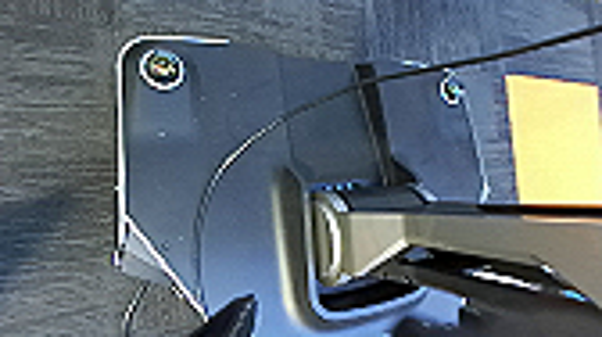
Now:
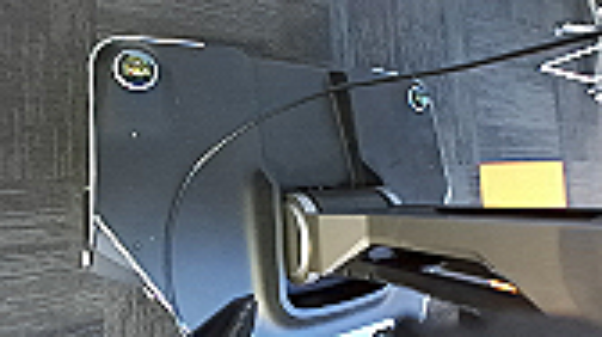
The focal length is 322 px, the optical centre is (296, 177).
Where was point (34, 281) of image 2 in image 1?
[70, 278]
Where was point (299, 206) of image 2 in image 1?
[329, 205]
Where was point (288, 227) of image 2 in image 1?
[317, 227]
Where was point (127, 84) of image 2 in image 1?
[155, 84]
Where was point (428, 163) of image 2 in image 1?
[463, 158]
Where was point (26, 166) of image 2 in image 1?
[61, 167]
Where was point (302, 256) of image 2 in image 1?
[334, 256]
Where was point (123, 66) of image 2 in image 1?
[150, 66]
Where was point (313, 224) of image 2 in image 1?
[345, 223]
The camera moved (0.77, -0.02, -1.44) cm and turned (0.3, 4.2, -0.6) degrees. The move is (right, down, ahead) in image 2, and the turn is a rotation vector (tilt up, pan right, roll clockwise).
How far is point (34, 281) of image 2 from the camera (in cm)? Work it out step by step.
Match in image 1: (70, 278)
Lens distortion: small
With the camera's turn undone = (70, 278) rotated by (-0.3, -4.2, 0.6) degrees = (31, 283)
Shift in x = 31 - 34 = -3 px, too small to triangulate
Estimated depth ≈ 58.3 cm
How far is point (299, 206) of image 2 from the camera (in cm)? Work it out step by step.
Match in image 1: (329, 205)
Lens distortion: small
With the camera's turn undone = (329, 205) rotated by (-0.3, -4.2, 0.6) degrees = (305, 207)
Shift in x = 305 - 299 = 6 px, too small to triangulate
Estimated depth ≈ 42.7 cm
